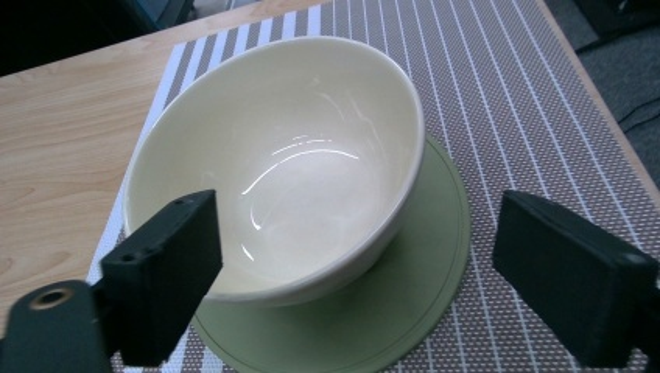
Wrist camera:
### What is the depth value of the spot at pixel column 218, row 118? Roughly is fine.
17 cm, roughly.

### Let me check the distance from the spot at pixel column 218, row 118 to the spot at pixel column 642, row 117. Roughly is fine.
Around 109 cm, point to point.

### Please compare the spot at pixel column 642, row 117 and the spot at pixel column 333, row 209 and say which is nearer to the camera.
The spot at pixel column 333, row 209 sits closer.

### Tell me the distance from the viewpoint to the spot at pixel column 419, row 139. Roughly is fine.
Roughly 11 cm.

### Is the spot at pixel column 567, row 174 more than 7 cm from where the picture was taken? Reply YES or NO.
YES

### Can you tell how far the spot at pixel column 193, row 328 is from the camera? Roughly is fine.
17 cm or so.

### I want to know how far the spot at pixel column 257, row 314 is from the camera. Roughly is fine.
It's 16 cm away.

